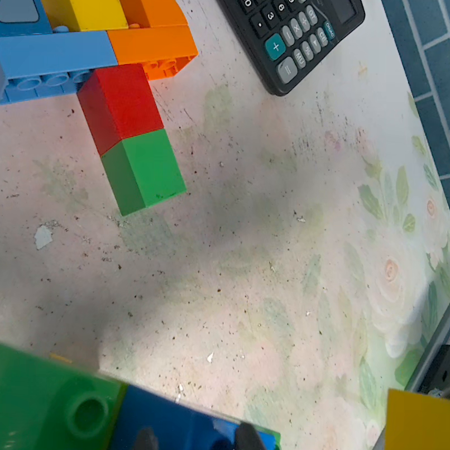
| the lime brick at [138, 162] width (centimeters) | 4.2 |
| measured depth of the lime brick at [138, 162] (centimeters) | 21.4 |
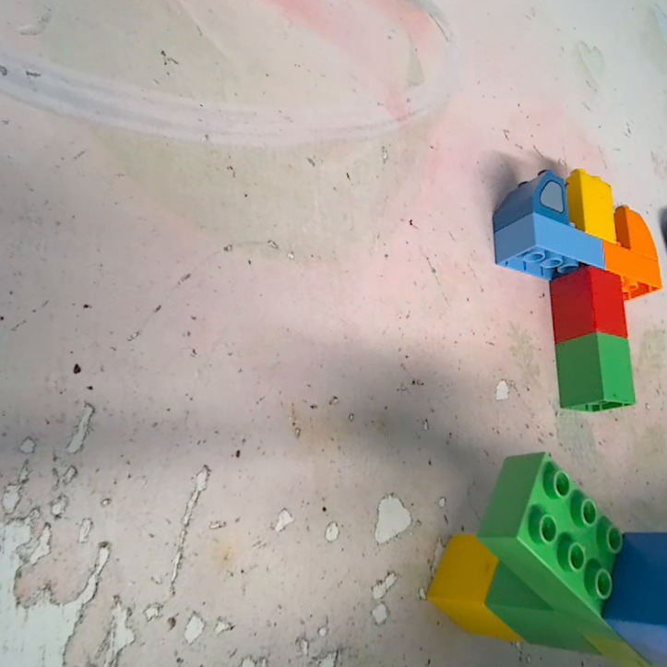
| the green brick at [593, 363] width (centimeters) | 4.3 |
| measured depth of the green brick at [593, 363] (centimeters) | 35.9 |
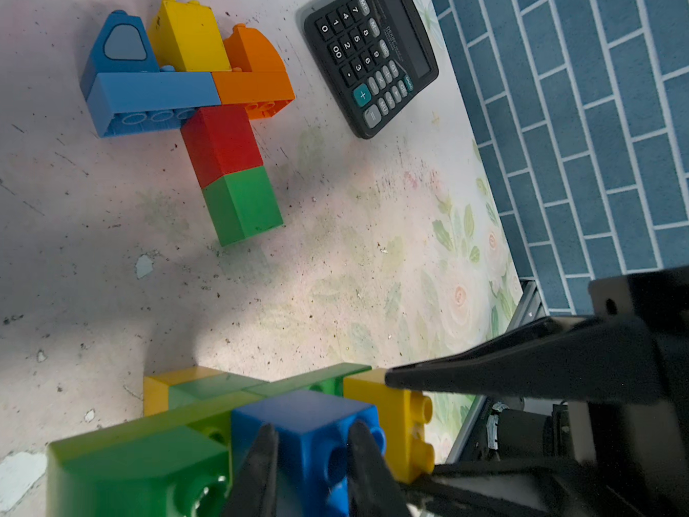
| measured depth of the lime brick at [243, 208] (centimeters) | 20.8 |
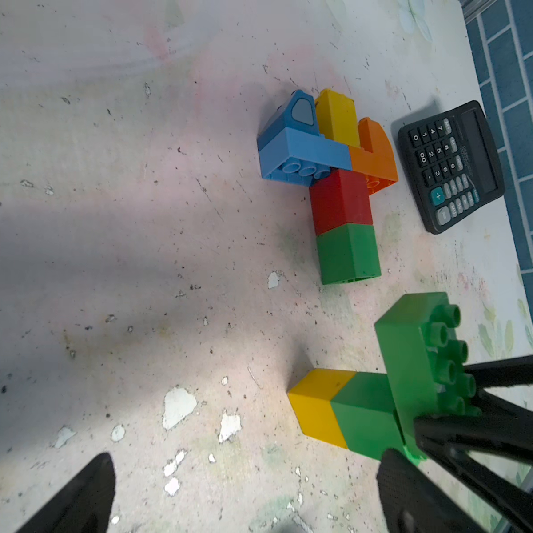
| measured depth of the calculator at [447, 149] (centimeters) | 34.9 |
